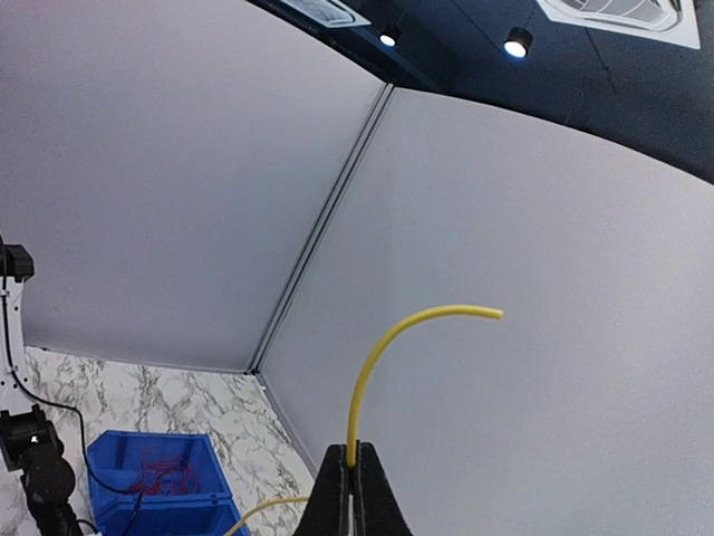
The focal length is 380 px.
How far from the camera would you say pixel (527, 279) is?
It's 0.613 m away.

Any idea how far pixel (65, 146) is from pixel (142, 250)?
Straight line: 0.315 m.

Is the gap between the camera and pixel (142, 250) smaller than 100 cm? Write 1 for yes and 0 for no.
1

